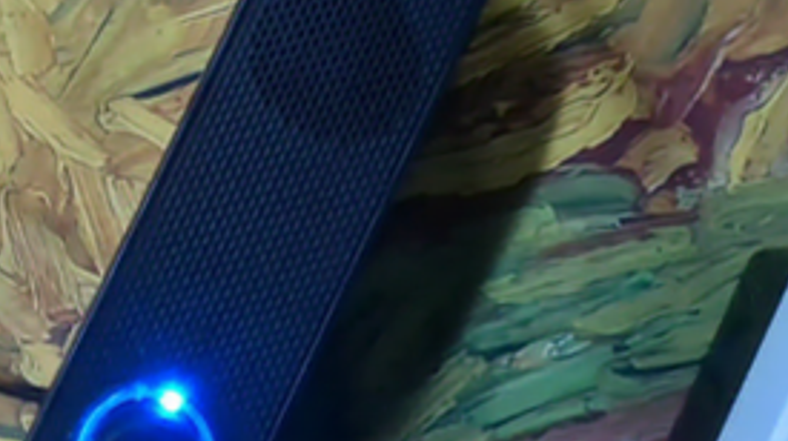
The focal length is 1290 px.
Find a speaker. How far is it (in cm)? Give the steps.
Position in the image: (173, 399)
Endpoints: (155, 181), (354, 277)
Apparent size = √((354 − 155)² + (277 − 181)²) = 221 px
True size ≈ 5.7 cm
Distance from the camera = focal length × true size / apparent size = 1290 × 5.7 / 221 = 33.3 cm
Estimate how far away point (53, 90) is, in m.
0.385
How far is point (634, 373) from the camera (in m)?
0.379
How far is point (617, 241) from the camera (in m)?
0.379
